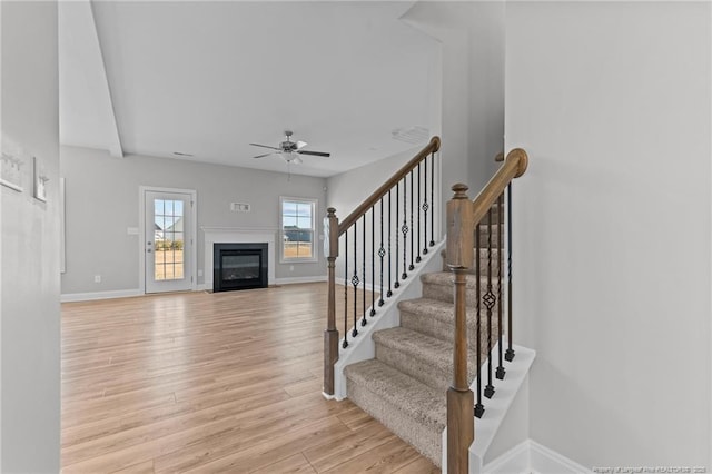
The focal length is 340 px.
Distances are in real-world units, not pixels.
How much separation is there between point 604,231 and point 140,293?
22.8ft

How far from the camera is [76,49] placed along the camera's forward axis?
2.70 metres

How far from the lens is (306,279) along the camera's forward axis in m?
7.98

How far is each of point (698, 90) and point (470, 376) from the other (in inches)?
55.4

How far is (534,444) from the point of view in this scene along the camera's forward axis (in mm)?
1538

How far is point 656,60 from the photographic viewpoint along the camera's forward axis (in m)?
1.20

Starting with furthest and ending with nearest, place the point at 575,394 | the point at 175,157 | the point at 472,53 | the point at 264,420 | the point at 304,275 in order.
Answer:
1. the point at 304,275
2. the point at 175,157
3. the point at 472,53
4. the point at 264,420
5. the point at 575,394

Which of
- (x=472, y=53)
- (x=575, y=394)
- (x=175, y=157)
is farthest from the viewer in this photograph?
(x=175, y=157)

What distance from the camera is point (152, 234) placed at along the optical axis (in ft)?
20.7

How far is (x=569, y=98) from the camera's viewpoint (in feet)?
4.76

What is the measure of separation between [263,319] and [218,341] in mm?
923

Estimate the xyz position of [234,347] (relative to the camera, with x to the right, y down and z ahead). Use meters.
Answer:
(-1.15, 1.05, 3.21)

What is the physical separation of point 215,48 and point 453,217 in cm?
258

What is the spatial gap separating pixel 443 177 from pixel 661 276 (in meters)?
1.86

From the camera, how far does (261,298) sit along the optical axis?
19.1 ft

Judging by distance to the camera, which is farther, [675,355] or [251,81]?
[251,81]

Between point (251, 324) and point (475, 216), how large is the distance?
3473 millimetres

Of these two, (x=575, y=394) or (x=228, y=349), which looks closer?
(x=575, y=394)

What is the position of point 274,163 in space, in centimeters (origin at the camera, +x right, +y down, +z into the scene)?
(-163, -148, 679)

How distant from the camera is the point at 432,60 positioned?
9.84 ft

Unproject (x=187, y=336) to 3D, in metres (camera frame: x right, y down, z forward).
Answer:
(-1.78, 1.05, 3.59)

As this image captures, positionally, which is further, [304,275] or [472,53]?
[304,275]

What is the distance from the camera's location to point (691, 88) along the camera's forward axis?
113 cm
